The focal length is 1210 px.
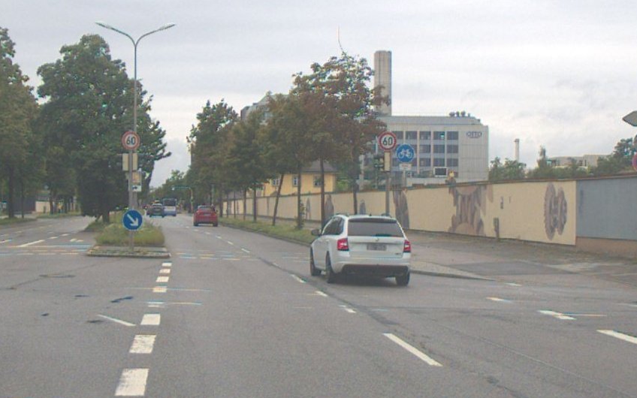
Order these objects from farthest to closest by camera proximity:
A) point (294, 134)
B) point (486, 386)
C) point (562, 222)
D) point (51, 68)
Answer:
point (51, 68), point (294, 134), point (562, 222), point (486, 386)

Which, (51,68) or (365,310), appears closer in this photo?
(365,310)

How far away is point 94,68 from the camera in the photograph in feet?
234

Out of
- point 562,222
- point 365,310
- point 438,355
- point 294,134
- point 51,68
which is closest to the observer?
point 438,355

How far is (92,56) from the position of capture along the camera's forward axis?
7226 cm

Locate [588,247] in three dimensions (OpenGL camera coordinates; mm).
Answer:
(8342, -1446, -38315)

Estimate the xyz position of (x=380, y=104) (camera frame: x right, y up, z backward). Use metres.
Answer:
(2.24, 3.29, -44.83)

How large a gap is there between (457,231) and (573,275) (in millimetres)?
24469

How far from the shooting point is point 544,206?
42.5 metres

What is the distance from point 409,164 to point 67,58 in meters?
39.1

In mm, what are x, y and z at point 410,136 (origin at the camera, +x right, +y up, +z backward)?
(2972, 1937, -39832)

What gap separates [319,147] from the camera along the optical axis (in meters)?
52.3

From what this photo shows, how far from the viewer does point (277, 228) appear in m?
67.1

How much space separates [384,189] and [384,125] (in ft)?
80.5

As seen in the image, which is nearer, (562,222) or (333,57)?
(562,222)

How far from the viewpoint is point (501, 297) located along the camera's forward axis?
22.8 metres

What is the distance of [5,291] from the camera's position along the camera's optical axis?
21.0 metres

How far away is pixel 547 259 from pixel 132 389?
2636cm

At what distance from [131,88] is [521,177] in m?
34.4

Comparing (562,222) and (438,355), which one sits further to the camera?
(562,222)

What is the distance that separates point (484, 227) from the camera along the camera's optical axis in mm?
49901

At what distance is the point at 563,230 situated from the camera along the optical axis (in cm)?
4050

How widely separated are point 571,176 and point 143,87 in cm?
4064
